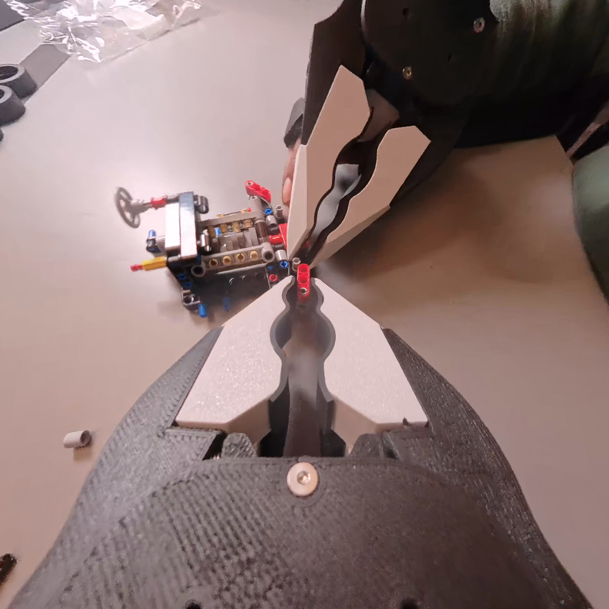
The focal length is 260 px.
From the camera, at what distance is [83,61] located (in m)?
0.308

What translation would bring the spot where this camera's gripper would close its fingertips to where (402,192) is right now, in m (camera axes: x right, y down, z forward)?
(0.059, -0.053, 0.001)

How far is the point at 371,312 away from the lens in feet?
0.580

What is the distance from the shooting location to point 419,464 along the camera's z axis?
0.184ft

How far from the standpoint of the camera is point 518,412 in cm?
15.1

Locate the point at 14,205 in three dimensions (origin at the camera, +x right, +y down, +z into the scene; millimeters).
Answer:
(-233, -80, 206)

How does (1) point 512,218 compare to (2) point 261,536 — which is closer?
(2) point 261,536

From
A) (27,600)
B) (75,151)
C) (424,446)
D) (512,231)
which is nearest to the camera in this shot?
(27,600)

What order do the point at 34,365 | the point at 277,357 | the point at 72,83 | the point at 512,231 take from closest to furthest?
1. the point at 277,357
2. the point at 34,365
3. the point at 512,231
4. the point at 72,83

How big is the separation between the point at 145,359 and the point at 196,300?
4.7 centimetres

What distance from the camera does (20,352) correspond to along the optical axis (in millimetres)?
155

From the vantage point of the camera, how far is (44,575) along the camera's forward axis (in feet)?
0.136

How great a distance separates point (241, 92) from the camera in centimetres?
29.3

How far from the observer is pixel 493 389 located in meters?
0.157

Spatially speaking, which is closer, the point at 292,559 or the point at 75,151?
the point at 292,559

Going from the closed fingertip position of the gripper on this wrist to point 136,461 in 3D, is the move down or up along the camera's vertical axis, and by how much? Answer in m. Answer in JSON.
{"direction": "down", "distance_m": 0.049}

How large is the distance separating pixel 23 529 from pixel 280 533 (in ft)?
0.534

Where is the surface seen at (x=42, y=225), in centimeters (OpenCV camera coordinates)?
(-20.3, -6.1, 19.8)

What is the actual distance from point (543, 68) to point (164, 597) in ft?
1.237

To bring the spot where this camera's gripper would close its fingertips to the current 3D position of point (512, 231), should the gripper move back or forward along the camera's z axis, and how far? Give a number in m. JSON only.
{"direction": "forward", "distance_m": 0.062}

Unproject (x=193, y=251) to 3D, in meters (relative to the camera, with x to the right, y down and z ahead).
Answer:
(-0.060, -0.029, 0.137)

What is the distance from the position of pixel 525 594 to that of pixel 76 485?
0.178m

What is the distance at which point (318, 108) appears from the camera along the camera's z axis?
0.132 metres

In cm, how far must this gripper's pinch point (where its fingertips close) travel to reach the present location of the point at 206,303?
7.1

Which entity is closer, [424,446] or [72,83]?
[424,446]

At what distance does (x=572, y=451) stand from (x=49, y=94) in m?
0.540

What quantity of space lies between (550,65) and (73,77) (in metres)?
0.481
